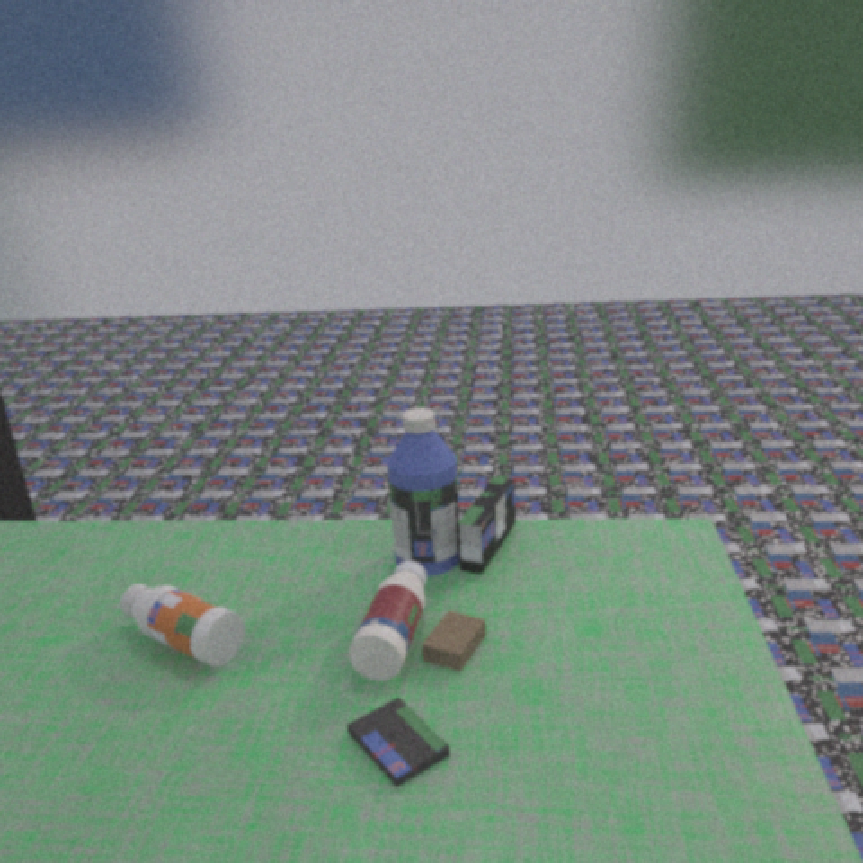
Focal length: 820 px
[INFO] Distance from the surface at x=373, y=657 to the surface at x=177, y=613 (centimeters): 17.5 centimetres
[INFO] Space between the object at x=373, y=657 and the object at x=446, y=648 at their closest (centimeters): 1.0 centimetres
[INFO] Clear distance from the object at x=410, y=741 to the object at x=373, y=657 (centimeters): 2.7 centimetres
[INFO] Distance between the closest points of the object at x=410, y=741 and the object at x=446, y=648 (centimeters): 5.4 centimetres
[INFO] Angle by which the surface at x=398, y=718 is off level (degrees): 0°
